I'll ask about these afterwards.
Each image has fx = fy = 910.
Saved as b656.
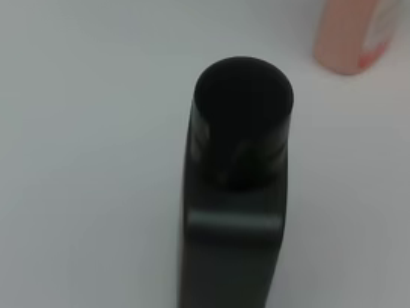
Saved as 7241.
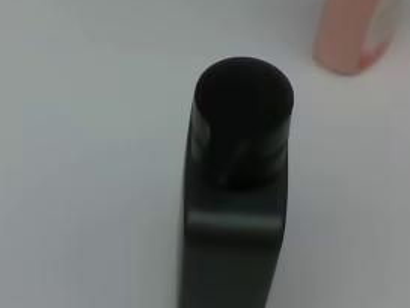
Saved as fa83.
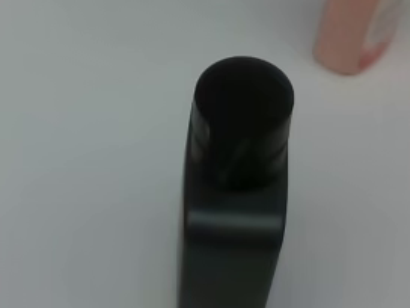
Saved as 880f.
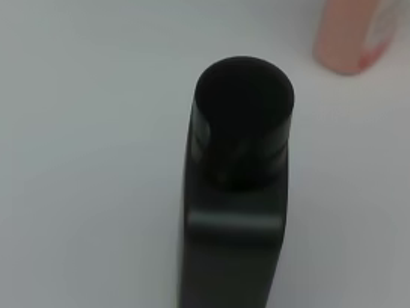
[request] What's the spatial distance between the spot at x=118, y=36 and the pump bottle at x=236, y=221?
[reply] A string stretched from the spot at x=118, y=36 to the pump bottle at x=236, y=221 would measure 212 millimeters.
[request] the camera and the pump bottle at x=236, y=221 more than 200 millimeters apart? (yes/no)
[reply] yes
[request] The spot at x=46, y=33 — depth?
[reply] The z-distance from the camera to the spot at x=46, y=33 is 480 millimeters.
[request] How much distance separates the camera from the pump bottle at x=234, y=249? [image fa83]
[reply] Along the camera's viewing axis, the pump bottle at x=234, y=249 is 301 millimeters out.
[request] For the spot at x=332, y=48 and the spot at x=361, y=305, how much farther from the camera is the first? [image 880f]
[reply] The spot at x=332, y=48 is farther from the camera than the spot at x=361, y=305 by 63 millimeters.
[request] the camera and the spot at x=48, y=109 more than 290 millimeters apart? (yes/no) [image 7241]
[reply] yes
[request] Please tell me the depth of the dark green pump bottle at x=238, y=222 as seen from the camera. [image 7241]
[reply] The z-distance from the camera to the dark green pump bottle at x=238, y=222 is 296 millimeters.
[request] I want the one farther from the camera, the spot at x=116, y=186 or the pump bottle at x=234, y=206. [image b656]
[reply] Ranking the spot at x=116, y=186 and the pump bottle at x=234, y=206 by depth, the farther comes out as the spot at x=116, y=186.
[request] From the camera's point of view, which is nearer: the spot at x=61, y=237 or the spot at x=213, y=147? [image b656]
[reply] Of the spot at x=61, y=237 and the spot at x=213, y=147, the shallower in depth is the spot at x=213, y=147.
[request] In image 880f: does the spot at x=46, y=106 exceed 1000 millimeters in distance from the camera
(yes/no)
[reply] no
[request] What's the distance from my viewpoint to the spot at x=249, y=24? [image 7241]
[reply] The z-distance from the camera to the spot at x=249, y=24 is 495 millimeters.
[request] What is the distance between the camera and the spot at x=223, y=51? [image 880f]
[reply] Seen from the camera, the spot at x=223, y=51 lies at a depth of 481 millimeters.
